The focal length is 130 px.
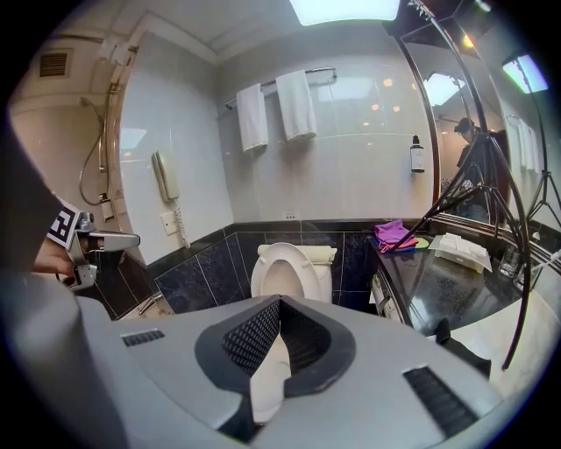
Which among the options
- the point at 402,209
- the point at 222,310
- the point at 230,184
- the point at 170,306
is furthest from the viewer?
the point at 230,184

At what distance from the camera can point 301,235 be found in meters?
0.74

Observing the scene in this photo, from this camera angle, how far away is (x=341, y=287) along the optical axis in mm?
757

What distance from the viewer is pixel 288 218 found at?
73.3cm

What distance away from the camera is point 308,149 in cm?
57.8

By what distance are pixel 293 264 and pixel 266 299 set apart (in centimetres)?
46.2

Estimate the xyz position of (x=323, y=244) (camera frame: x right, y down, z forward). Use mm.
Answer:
(238, 85, 711)

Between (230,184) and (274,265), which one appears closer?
(274,265)

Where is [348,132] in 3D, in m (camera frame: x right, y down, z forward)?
(0.310, -0.443, 0.491)

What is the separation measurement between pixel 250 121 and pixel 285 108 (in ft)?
0.59

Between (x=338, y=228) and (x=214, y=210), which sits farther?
(x=214, y=210)

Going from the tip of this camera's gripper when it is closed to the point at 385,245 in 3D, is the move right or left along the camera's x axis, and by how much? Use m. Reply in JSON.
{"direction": "right", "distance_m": 0.440}

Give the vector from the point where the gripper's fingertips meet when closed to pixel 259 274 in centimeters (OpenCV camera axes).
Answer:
(-10.4, 17.5, 53.8)

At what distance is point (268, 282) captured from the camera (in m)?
0.64

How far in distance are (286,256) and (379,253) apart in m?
0.40

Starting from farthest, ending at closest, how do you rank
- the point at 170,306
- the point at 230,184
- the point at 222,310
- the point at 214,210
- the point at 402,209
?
the point at 230,184, the point at 214,210, the point at 402,209, the point at 170,306, the point at 222,310

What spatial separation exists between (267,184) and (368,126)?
0.58 metres

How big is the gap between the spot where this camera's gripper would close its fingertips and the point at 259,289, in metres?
0.62

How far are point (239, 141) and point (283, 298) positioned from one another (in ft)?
2.79

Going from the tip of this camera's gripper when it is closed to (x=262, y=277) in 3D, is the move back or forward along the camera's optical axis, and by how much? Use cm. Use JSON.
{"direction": "forward", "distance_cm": 53.6}

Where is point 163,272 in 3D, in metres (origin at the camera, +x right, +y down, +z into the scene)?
(-0.497, 0.183, 0.435)

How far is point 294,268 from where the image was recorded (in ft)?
1.76

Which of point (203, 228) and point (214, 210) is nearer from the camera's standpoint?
point (203, 228)

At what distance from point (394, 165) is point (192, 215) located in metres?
1.00

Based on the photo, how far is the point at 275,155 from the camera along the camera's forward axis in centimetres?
64.1

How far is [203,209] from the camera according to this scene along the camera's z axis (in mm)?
654

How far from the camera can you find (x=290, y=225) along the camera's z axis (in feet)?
2.43
